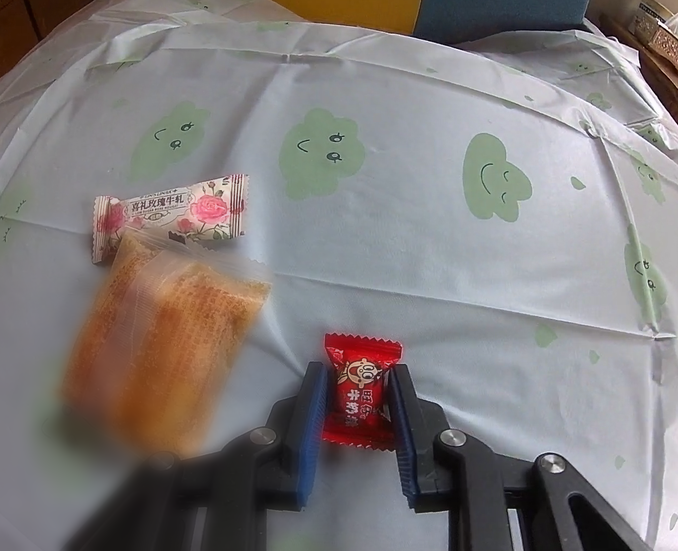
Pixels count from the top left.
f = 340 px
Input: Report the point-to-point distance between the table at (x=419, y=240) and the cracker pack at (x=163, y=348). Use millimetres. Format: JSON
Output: {"estimate_mm": 114}
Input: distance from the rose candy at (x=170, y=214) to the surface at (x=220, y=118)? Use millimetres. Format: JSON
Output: {"estimate_mm": 80}
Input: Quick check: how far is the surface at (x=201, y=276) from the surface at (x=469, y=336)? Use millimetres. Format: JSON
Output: {"estimate_mm": 110}
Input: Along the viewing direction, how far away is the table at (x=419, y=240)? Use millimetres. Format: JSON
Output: {"estimate_mm": 147}
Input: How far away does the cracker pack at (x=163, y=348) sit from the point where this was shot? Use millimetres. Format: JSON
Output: {"estimate_mm": 100}
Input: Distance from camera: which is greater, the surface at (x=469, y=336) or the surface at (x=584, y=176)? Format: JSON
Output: {"estimate": "surface at (x=584, y=176)"}
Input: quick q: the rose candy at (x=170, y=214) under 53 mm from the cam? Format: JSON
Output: {"estimate": false}
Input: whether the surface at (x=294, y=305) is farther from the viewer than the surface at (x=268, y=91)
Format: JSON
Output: {"estimate": false}
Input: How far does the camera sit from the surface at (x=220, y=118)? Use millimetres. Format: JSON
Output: {"estimate_mm": 175}
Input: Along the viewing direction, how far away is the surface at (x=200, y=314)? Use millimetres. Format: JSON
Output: {"estimate_mm": 109}
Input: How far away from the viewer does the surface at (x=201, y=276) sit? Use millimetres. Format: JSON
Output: {"estimate_mm": 119}
